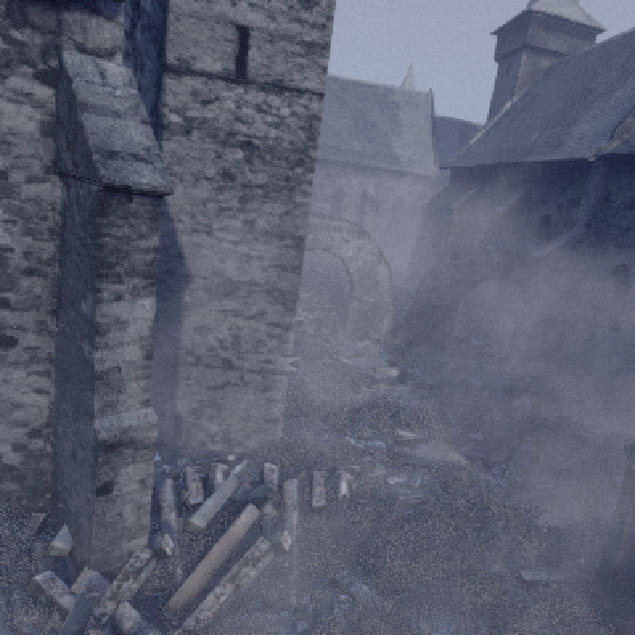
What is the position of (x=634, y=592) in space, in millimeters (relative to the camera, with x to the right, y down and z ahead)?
(3960, 3417, 6235)

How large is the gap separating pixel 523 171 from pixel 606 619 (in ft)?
55.8

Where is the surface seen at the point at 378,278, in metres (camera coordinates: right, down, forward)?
(2.20, -1.39, 17.96)

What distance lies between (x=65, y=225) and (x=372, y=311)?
13.1 meters

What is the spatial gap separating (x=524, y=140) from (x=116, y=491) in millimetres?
20758

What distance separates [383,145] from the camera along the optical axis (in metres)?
35.7

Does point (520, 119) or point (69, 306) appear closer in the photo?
point (69, 306)

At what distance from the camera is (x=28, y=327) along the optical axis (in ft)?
21.6

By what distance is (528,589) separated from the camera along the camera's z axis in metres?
6.98

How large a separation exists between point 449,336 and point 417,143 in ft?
76.0

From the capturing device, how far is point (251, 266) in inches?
357

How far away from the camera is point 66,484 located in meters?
6.60

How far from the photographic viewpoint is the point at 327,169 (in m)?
35.0

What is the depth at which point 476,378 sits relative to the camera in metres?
14.8

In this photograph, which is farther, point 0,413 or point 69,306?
point 0,413

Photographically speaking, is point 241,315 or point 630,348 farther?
point 630,348

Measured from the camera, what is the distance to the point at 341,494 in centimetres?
834

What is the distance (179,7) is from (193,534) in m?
7.72

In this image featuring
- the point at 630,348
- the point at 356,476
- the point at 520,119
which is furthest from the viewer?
the point at 520,119

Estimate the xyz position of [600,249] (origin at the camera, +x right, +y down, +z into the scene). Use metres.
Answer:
(8.70, -2.08, 15.09)

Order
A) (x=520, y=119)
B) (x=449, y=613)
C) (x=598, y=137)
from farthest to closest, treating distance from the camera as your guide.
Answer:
(x=520, y=119), (x=598, y=137), (x=449, y=613)

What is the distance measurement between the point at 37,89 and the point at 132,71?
1.09m

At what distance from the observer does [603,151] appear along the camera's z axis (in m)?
14.7
